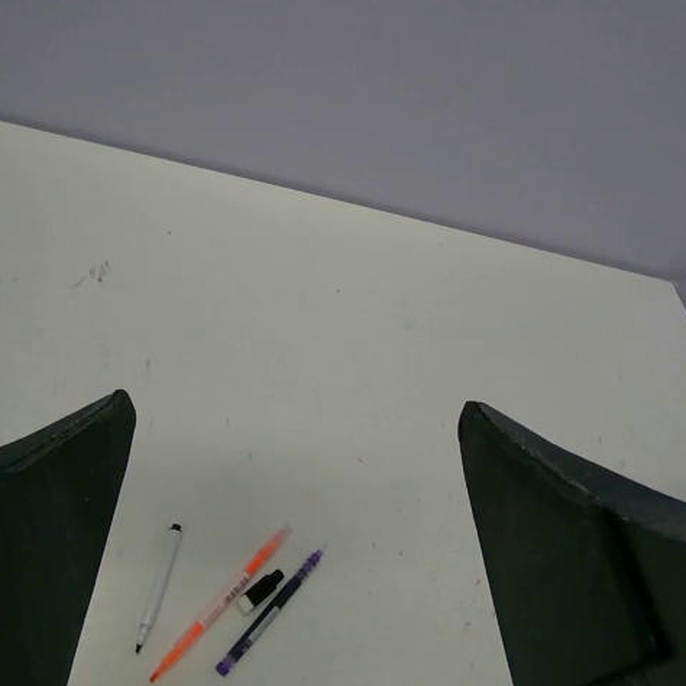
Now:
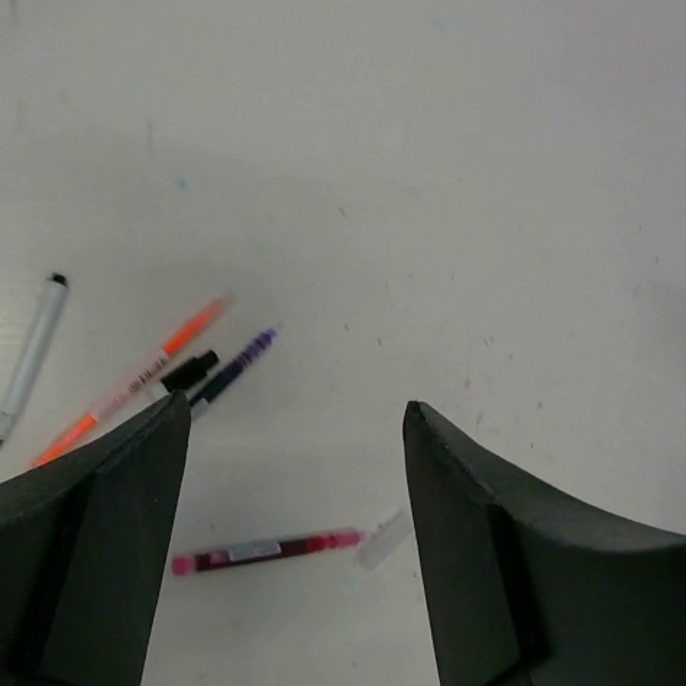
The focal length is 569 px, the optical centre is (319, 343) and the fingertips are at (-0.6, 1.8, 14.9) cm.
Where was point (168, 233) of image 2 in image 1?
[243, 489]
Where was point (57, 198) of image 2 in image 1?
[173, 475]
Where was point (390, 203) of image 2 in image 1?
[393, 449]
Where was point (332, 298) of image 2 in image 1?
[360, 523]
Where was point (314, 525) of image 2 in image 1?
out of view
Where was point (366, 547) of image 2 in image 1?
out of view
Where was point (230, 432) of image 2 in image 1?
[297, 631]
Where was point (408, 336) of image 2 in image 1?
[422, 547]
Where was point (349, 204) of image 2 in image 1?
[364, 454]
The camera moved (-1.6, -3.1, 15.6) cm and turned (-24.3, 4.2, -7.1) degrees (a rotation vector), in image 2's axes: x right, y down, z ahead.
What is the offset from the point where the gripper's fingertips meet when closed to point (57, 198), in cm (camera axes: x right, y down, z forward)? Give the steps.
Match in image 1: (173, 475)
Lens distortion: small
With the camera's turn undone = (173, 475) rotated by (24.3, -4.2, 7.1) degrees = (127, 208)
Shift in x = 127 − 57 = 70 px
Pixels from centre = 127 − 319 = -192 px
Depth = (focal length × move right − pixels from centre × move ahead) ÷ shift = (569 × (-1.6) − (-192) × 15.6) ÷ 70 = (-910.4 − (-2995.2)) ÷ 70 = 2084.8 ÷ 70 = 29.8 cm
Right of the camera ≈ -13.9 cm
Down from the camera ≈ -7.7 cm
Offset = (right, down, depth) − fingertips = (-13.9, -7.7, 29.8) − (-0.6, 1.8, 14.9) = (-13.3, -9.5, 14.9) cm
Would closing now pinch that exact spot? no
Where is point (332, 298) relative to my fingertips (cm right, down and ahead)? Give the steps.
Match in image 1: (360, 523)
Lens distortion: small
With the camera's turn undone = (360, 523) rotated by (24.3, -4.2, 7.1) degrees = (310, 277)
Shift in x = 310 − 332 = -22 px
Pixels from centre = 310 − 319 = -9 px
Depth = (focal length × move right − pixels from centre × move ahead) ÷ shift = (569 × (-1.6) − (-9) × 15.6) ÷ (-22) = (-910.4 − (-140.4)) ÷ (-22) = -770 ÷ (-22) = 35.0 cm
Right of the camera = (x − centre x) × depth ÷ focal length = (332 − 319) × 35.0 ÷ 569 = 0.8 cm
Down from the camera = (y − centre y) × depth ÷ focal length = (298 − 343) × 35.0 ÷ 569 = -2.8 cm
Offset = (right, down, depth) − fingertips = (0.8, -2.8, 35.0) − (-0.6, 1.8, 14.9) = (1.4, -4.6, 20.1) cm
Would closing now pinch that exact spot? no
